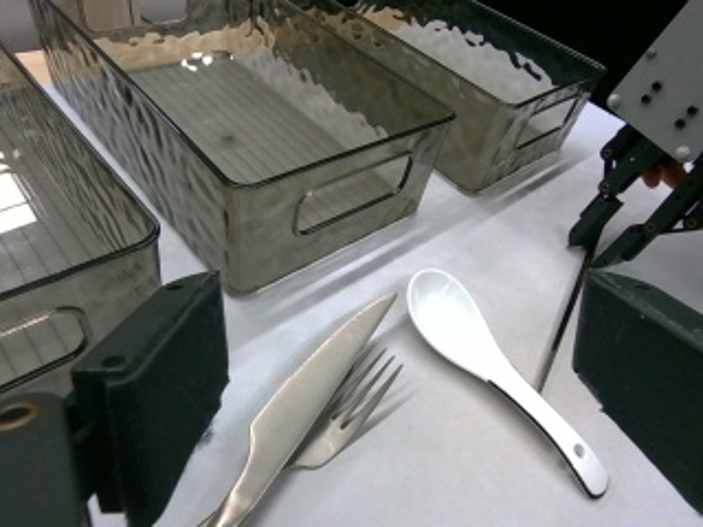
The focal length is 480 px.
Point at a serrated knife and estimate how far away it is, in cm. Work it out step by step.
Pixel: (284, 420)
Endpoints: (275, 395), (314, 420)
Span in pixels = √((314 − 275)² + (420 − 395)²) = 46 px
Physical span ≈ 1.9 cm
Depth = focal length × physical span / span in pixels = 480 × 1.9 / 46 = 19.8 cm
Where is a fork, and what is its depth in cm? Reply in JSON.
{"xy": [330, 435], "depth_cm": 21.2}
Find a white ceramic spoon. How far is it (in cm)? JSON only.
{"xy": [447, 317], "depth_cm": 26.0}
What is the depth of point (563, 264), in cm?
32.9
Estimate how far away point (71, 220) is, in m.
0.263
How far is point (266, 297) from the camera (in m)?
0.258
